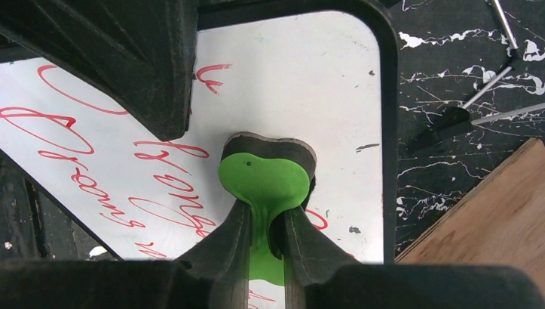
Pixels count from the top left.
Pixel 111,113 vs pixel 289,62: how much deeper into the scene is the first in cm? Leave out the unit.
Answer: 3.8
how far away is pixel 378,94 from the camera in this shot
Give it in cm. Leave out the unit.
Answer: 10.4
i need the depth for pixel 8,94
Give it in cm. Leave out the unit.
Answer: 14.6
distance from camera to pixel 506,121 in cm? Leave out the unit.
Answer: 38.7
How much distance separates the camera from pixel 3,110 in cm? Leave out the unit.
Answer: 15.6
